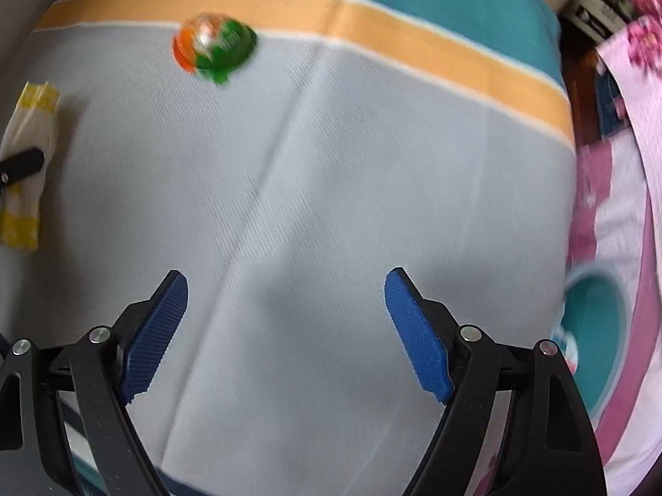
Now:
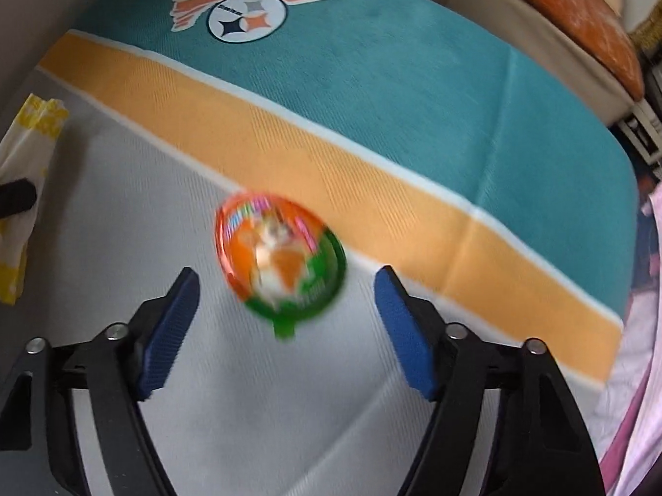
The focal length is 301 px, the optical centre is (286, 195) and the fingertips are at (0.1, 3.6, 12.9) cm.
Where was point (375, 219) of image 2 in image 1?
[273, 12]
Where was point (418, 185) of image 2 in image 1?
out of view
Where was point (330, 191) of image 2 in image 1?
[242, 9]
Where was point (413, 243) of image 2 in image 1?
[301, 17]
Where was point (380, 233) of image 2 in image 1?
[278, 17]
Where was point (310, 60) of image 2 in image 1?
out of view
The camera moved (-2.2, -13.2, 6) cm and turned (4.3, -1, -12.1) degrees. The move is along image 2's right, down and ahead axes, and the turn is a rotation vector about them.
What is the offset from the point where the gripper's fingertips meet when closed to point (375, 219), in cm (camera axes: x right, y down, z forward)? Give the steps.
Same point in image 1: (273, 12)
Lens distortion: too large to triangulate
Estimated depth ≈ 14.4 cm
Right of the camera ≈ 4.4 cm
Down from the camera ≈ 1.2 cm
From the fingertips = (right, down, depth) - fingertips = (4.4, 1.2, 14.4) - (0.1, 3.6, 12.9) = (4.3, -2.4, 1.5) cm
Between the fingers? no
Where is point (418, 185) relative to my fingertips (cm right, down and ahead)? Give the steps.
Same point in image 1: out of view, so can't triangulate
Estimated depth ≈ 14.8 cm
Right of the camera ≈ 7.0 cm
Down from the camera ≈ -0.5 cm
From the fingertips = (right, down, depth) - fingertips = (7.0, -0.5, 14.8) - (0.1, 3.6, 12.9) = (6.9, -4.1, 1.9) cm
Between the fingers? no
